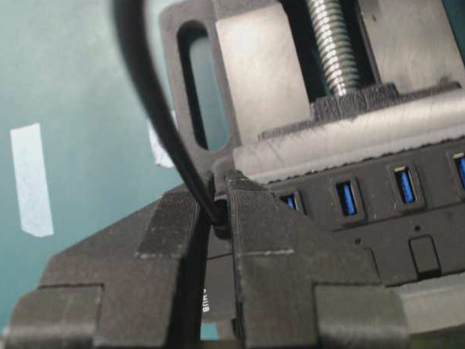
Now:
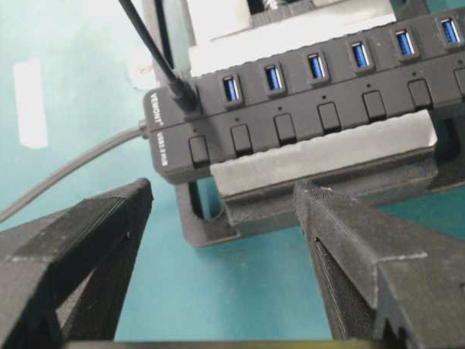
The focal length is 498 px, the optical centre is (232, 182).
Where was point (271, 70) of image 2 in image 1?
[344, 186]
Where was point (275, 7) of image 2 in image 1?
[344, 90]
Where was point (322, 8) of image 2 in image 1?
[410, 98]
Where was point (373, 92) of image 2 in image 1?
out of view
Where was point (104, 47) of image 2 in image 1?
[120, 110]
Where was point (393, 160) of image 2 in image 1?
out of view
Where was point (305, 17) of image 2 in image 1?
[387, 111]
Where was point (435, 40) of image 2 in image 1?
out of view
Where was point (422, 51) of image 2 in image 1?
out of view
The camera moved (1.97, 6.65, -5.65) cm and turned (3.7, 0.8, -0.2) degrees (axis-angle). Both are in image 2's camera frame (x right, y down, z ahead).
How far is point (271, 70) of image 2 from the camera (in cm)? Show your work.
Same point in image 1: (344, 186)
Lens distortion: small
With the camera's turn undone = (344, 186) rotated by (-3.7, -0.8, 0.2) degrees = (337, 219)
Shift in y = 219 - 70 = 149 px
Pixels from centre = 219 - 182 = 37 px
Depth = (focal length * move down - pixels from centre * move ahead) / shift = (498 * 6.65 - 37 * (-5.65)) / 149 = (3311.7 - (-209.05)) / 149 = 3520.75 / 149 = 23.6 cm
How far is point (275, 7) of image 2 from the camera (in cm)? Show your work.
Same point in image 1: (344, 90)
Lens distortion: small
With the camera's turn undone = (344, 90) rotated by (-3.7, -0.8, 0.2) degrees = (336, 124)
Shift in y = 124 - 7 = 117 px
Pixels from centre = 124 - 182 = -58 px
Depth = (focal length * move down - pixels from centre * move ahead) / shift = (498 * 6.65 - (-58) * (-5.65)) / 117 = (3311.7 - 327.7) / 117 = 2984 / 117 = 25.5 cm
